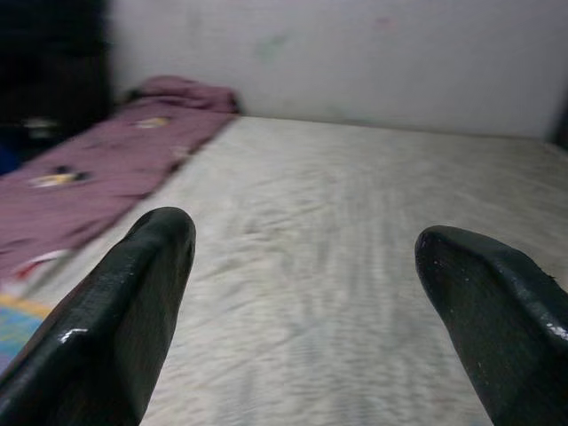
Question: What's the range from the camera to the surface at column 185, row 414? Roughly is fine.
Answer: about 443 mm

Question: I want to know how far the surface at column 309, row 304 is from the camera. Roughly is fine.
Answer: about 608 mm

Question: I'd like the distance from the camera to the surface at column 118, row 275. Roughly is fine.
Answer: about 66 mm

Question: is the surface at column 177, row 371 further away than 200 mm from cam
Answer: yes

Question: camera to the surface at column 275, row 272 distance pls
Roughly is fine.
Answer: about 676 mm

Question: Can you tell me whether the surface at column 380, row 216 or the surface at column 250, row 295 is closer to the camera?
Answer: the surface at column 250, row 295

